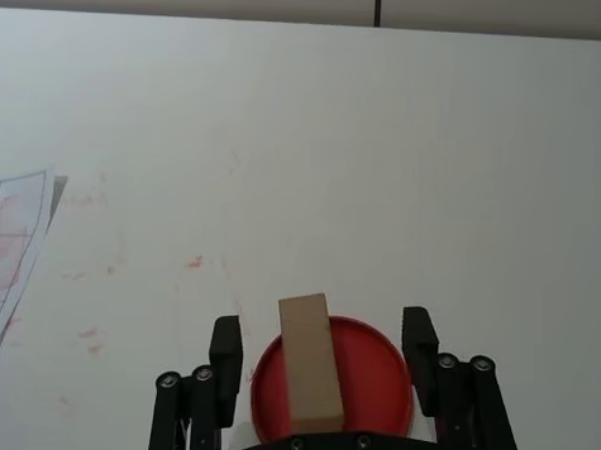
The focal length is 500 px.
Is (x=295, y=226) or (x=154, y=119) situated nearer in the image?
(x=295, y=226)

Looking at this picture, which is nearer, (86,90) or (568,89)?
(568,89)

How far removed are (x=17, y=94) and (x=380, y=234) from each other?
26.6 centimetres

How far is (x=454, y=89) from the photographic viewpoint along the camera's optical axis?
31.8 cm

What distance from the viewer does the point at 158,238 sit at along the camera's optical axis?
0.27m

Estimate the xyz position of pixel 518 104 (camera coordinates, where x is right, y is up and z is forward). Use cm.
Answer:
(13.8, 7.6, 30.8)

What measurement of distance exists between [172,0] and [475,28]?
230 mm

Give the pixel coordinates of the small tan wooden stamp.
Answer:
(310, 370)

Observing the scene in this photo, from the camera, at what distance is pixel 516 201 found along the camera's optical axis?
270mm

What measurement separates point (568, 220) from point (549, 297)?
5.1 centimetres

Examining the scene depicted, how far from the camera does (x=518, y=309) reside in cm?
23.3

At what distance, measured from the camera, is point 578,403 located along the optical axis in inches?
8.12

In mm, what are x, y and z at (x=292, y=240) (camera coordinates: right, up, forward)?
(-4, -8, 262)

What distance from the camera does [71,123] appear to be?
0.32 meters

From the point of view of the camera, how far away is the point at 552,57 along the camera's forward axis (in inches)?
12.83

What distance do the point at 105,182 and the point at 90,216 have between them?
25 millimetres

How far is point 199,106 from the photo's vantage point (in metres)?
0.32

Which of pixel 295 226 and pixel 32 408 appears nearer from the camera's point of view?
pixel 32 408
